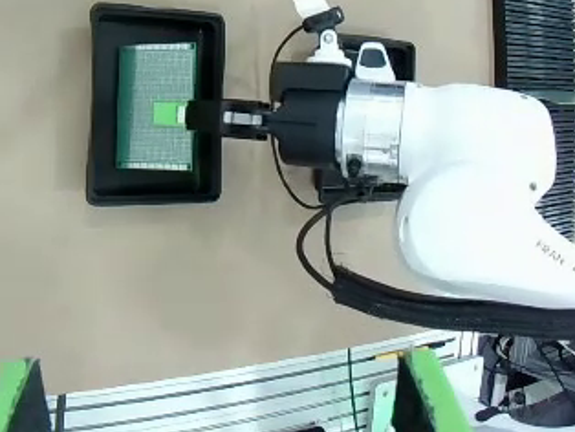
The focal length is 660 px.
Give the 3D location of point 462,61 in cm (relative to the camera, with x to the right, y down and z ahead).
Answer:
(23.8, -20.4, 85.3)

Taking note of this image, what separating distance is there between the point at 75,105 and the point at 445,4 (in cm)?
50.0

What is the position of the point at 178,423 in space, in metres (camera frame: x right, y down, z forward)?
(-0.144, 0.286, 0.868)

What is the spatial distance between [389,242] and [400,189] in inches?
2.90

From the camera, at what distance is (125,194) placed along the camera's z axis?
2.039 feet

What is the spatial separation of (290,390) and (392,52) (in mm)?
502

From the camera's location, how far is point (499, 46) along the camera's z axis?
0.878 metres

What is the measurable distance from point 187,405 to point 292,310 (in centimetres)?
22.9

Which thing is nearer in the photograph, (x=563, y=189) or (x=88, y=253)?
(x=88, y=253)

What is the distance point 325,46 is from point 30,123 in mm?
281

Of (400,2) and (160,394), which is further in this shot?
(160,394)

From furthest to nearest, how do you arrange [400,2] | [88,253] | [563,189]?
1. [563,189]
2. [400,2]
3. [88,253]

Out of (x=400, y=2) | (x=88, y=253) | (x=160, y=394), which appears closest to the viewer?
(x=88, y=253)

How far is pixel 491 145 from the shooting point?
1.604 feet

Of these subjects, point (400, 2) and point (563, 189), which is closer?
point (400, 2)

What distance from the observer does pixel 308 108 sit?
53.6 centimetres

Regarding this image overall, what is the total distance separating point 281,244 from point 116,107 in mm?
243

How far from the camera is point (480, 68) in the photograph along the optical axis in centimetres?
87.2

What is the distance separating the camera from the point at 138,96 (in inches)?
24.87

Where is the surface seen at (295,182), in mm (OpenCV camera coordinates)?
(10, -38, 743)

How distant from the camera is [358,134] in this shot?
1.729 ft

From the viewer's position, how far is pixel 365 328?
828mm

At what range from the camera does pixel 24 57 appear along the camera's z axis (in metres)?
0.569
